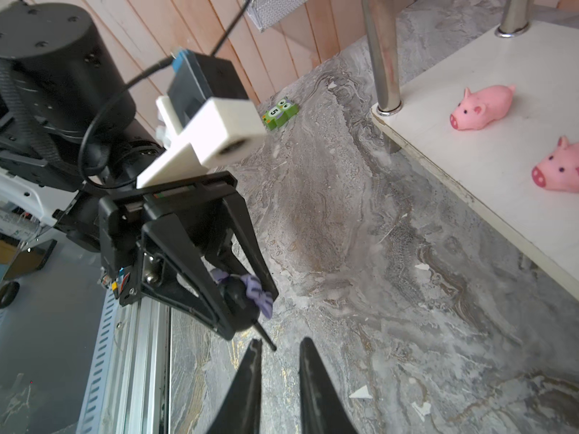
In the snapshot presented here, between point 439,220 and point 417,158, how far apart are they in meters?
0.071

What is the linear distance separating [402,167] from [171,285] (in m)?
0.311

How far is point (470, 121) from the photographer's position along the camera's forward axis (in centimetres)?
23.9

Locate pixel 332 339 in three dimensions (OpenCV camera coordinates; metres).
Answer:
(0.045, 0.121, 0.261)

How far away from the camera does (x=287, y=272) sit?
12.77 inches

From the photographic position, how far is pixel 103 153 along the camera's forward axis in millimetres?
177

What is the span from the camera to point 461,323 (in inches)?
8.93

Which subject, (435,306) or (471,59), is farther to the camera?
(471,59)

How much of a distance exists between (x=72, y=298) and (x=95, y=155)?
475mm

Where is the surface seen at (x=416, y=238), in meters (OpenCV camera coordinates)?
(0.144, 0.023, 0.281)

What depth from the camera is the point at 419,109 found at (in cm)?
29.0

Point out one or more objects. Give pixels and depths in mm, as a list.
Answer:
- figurine (256, 290): 155 mm

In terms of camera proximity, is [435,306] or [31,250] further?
[31,250]

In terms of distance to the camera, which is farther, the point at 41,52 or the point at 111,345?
the point at 111,345

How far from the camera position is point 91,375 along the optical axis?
0.365 m

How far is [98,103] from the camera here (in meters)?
0.144

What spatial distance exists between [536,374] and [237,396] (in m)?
0.250

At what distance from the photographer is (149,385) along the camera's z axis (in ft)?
1.043
